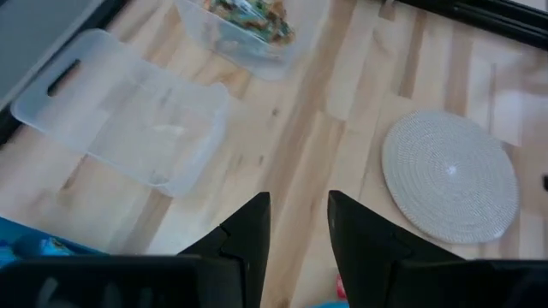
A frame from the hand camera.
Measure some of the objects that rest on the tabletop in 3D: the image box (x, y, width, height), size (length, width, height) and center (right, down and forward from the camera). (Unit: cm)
1. clear plastic tray: [11, 30, 219, 166]; [24.5, 17.0, 7.3]; [-18.6, -7.4, 35.0] cm

